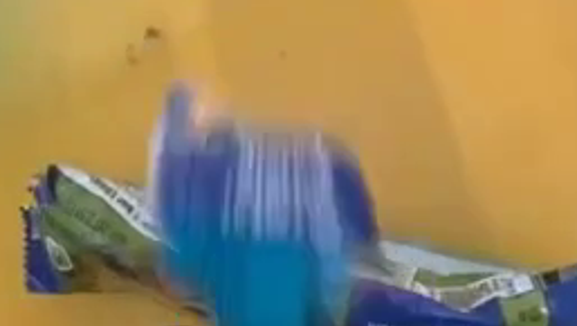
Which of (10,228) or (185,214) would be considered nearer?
(185,214)

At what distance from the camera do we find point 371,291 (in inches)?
5.71

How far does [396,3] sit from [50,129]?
0.097 m

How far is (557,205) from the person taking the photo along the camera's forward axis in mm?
174

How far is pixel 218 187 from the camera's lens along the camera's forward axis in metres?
0.108

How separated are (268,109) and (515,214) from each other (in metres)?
0.064

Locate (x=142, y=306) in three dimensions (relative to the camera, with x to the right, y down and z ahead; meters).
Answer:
(-0.039, 0.038, 0.188)

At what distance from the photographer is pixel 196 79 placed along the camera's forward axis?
19.3cm

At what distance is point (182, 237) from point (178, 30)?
0.331ft

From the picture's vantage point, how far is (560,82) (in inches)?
6.96

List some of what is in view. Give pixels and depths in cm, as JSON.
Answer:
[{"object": "blue-white bar", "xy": [259, 284], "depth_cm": 10.3}]

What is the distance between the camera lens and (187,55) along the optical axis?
0.194m

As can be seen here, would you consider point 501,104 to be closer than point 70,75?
Yes

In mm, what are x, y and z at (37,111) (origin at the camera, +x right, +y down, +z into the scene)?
(-71, -15, 200)

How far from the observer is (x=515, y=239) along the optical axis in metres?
0.174

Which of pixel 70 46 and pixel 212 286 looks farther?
pixel 70 46

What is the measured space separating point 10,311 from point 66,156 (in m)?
0.047

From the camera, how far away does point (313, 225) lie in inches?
4.29
